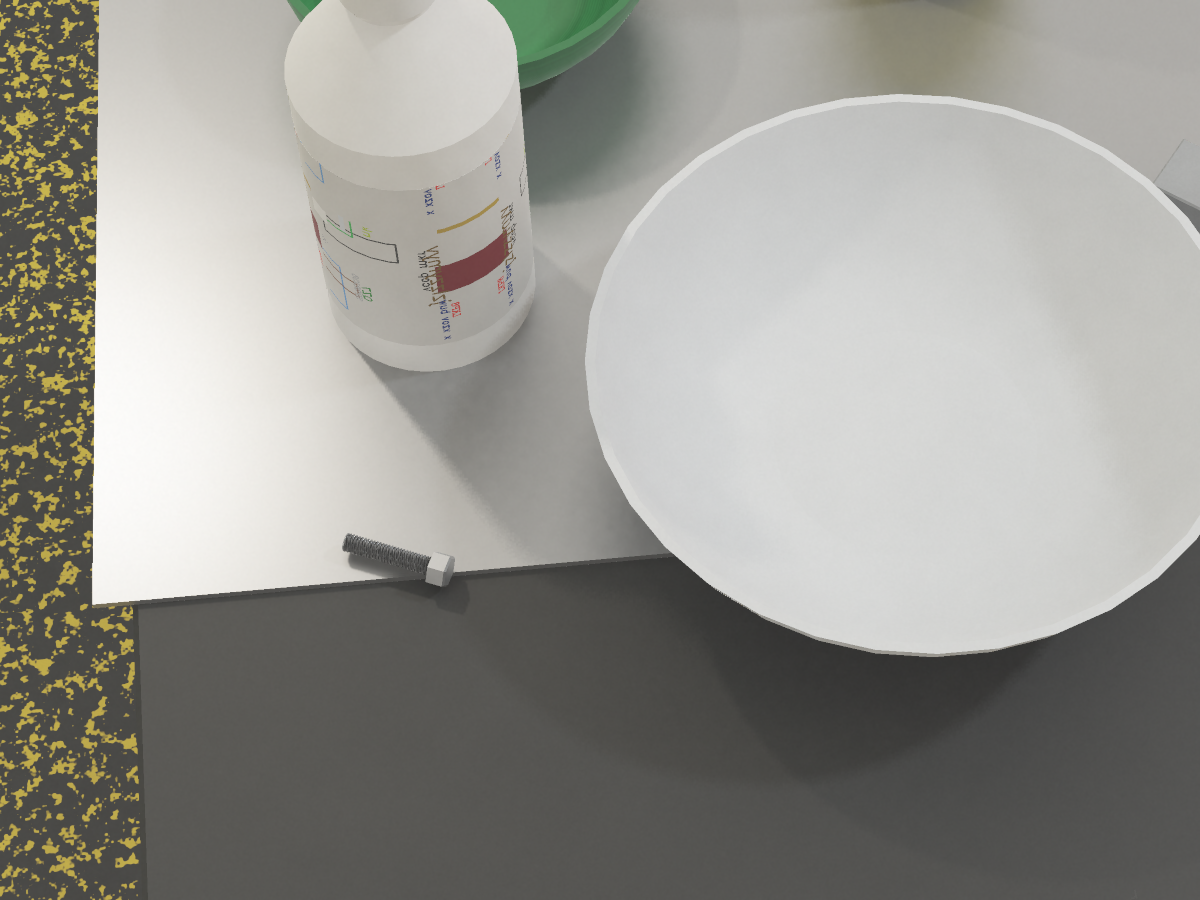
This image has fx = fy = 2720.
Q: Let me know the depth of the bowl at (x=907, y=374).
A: In camera coordinates, the bowl at (x=907, y=374) has a depth of 84.9 centimetres.
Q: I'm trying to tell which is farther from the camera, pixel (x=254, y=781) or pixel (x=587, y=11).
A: Ranking pixel (x=254, y=781) and pixel (x=587, y=11) by depth, the farther comes out as pixel (x=587, y=11).
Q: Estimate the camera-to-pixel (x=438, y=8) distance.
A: Along the camera's viewing axis, pixel (x=438, y=8) is 75.2 centimetres out.
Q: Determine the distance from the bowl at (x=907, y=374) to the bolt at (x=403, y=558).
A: The vector from the bowl at (x=907, y=374) to the bolt at (x=403, y=558) has a length of 16.8 centimetres.
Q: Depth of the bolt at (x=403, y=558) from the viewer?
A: Measured from the camera, the bolt at (x=403, y=558) is 81.6 centimetres away.
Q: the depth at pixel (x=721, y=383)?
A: The range from the camera to pixel (x=721, y=383) is 84.2 centimetres.
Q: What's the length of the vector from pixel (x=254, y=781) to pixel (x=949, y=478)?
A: Pixel (x=254, y=781) and pixel (x=949, y=478) sit about 22.8 centimetres from each other.
